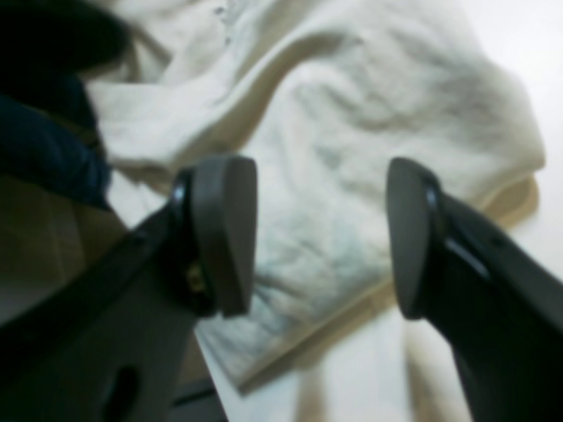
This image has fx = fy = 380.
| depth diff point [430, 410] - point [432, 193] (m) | 0.066 |
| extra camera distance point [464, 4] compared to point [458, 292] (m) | 0.094 |
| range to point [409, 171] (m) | 0.093 |
